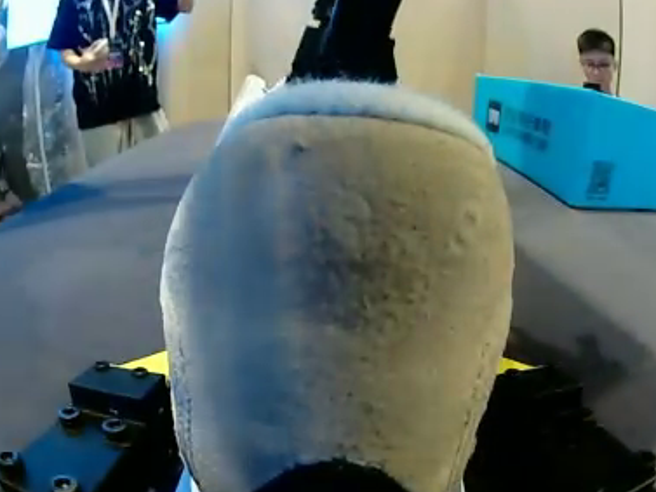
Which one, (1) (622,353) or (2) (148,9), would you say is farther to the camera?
(2) (148,9)

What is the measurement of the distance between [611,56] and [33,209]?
185.0 centimetres

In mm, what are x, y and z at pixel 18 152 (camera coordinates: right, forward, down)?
(-2136, 1785, -582)

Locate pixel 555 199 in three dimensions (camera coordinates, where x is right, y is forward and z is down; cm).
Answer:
(28.4, 39.0, -5.3)

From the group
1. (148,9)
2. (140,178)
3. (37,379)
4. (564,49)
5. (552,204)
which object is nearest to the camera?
(37,379)

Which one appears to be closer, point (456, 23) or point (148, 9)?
point (148, 9)

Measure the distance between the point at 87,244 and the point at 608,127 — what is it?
54.5 cm

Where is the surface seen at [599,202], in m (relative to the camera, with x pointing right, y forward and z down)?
(0.336, 0.361, -0.045)

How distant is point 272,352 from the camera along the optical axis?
5.4cm

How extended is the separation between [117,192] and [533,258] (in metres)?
0.423

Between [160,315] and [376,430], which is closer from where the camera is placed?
[376,430]

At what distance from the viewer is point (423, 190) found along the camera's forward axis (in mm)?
52

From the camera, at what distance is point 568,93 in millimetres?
347

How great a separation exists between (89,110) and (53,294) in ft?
4.186

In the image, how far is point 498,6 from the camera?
142.5 cm

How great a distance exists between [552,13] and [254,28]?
1.565 metres

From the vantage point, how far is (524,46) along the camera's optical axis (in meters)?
1.459

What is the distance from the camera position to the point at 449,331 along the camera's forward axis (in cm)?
5.7

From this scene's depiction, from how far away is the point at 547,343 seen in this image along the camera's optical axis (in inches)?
6.86

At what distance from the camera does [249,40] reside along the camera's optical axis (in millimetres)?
1675

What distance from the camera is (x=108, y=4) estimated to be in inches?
37.49

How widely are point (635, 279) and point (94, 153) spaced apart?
1561mm

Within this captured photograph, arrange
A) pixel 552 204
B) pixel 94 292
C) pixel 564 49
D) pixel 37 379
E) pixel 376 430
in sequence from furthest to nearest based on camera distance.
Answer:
1. pixel 564 49
2. pixel 552 204
3. pixel 94 292
4. pixel 37 379
5. pixel 376 430
